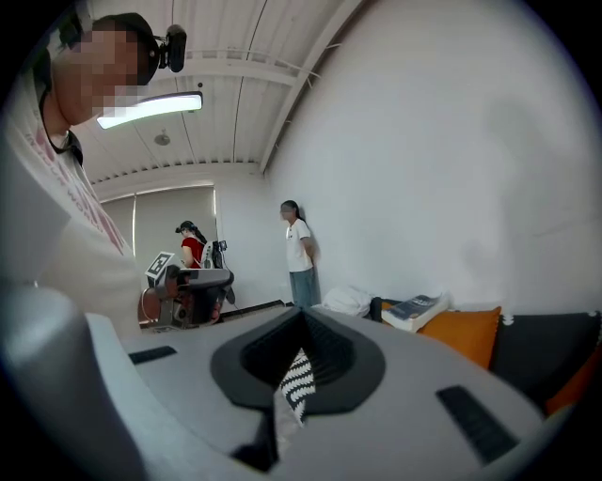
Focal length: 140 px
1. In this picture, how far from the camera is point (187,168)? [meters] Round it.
1.80 meters
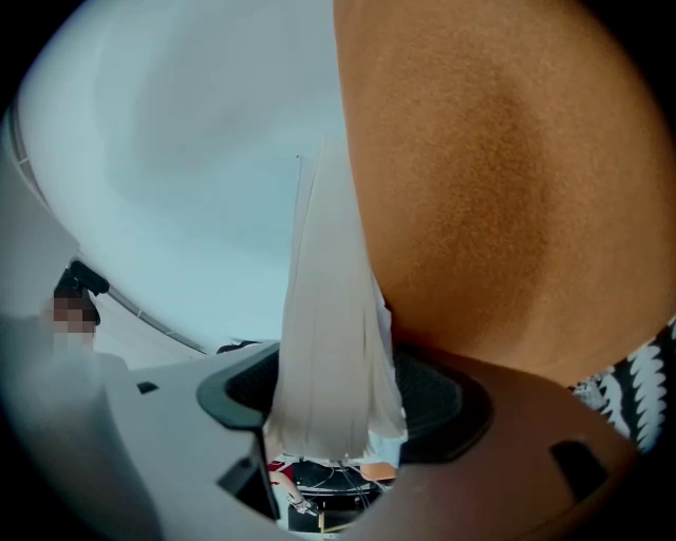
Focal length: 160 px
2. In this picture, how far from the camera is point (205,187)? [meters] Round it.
0.23 meters
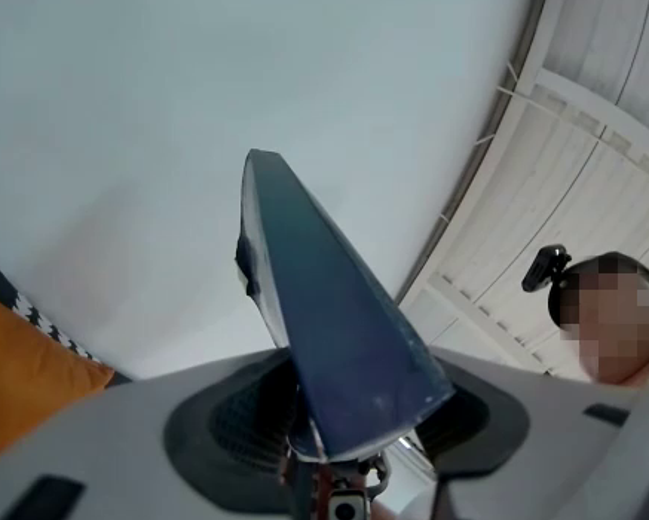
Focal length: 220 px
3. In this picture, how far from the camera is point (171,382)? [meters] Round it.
0.07 meters
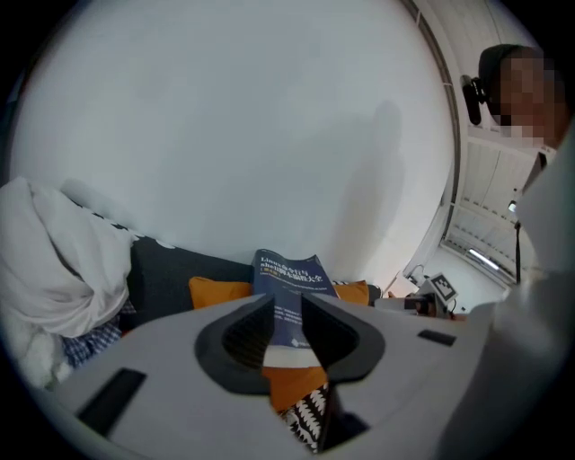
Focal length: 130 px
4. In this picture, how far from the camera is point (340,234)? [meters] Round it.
0.45 meters
